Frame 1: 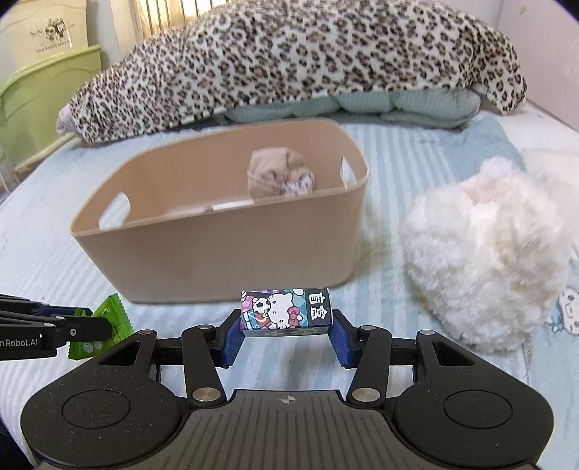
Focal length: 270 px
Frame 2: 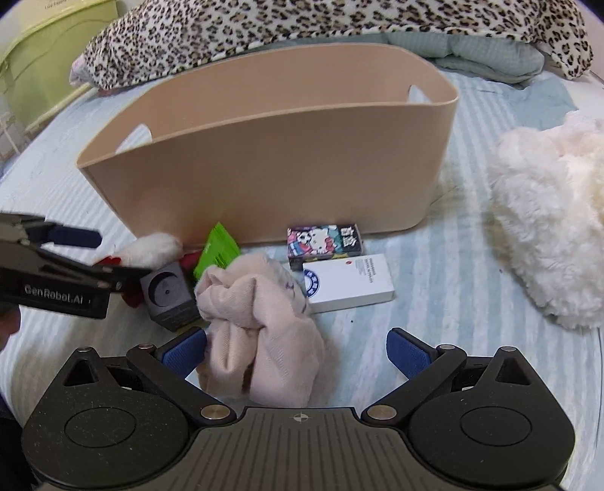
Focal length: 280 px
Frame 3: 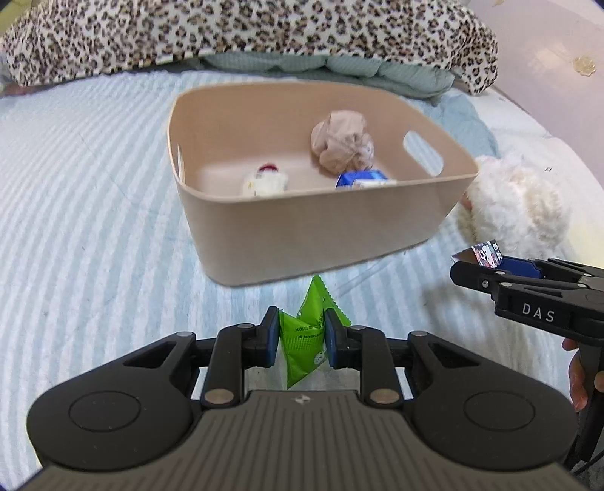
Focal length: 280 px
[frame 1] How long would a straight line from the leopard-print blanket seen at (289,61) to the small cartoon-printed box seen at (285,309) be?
23.0 inches
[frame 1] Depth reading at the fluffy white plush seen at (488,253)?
6.3 inches
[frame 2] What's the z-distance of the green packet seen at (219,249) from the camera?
7.1 inches
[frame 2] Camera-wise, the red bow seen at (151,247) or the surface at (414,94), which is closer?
the red bow seen at (151,247)
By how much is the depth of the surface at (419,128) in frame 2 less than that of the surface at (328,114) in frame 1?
20.2 inches
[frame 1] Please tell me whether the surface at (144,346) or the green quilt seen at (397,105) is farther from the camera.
the green quilt seen at (397,105)
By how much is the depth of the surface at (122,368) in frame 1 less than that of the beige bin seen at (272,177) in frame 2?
4.0 inches
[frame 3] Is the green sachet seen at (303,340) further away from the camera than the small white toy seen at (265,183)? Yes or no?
no
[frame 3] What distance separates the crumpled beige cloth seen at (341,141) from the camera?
12.5 inches
